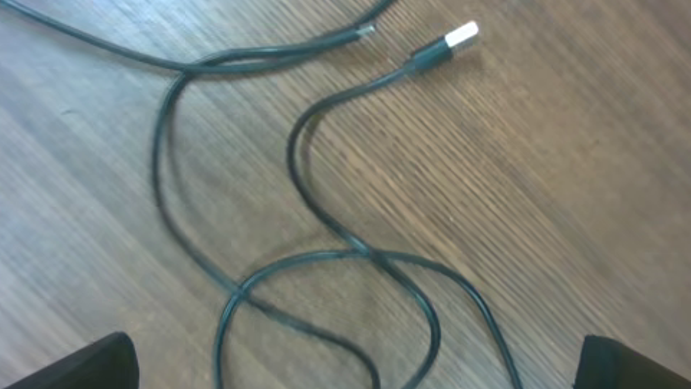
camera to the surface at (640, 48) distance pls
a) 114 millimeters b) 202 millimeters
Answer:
b
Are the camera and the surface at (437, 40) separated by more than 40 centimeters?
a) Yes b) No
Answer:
b
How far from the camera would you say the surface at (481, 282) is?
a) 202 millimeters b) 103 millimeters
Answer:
a
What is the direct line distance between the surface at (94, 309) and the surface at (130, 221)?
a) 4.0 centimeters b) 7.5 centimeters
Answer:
a
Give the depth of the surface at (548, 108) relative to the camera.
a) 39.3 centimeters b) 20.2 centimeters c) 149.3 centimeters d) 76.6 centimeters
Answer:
b
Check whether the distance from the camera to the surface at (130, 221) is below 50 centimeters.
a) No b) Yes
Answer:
b
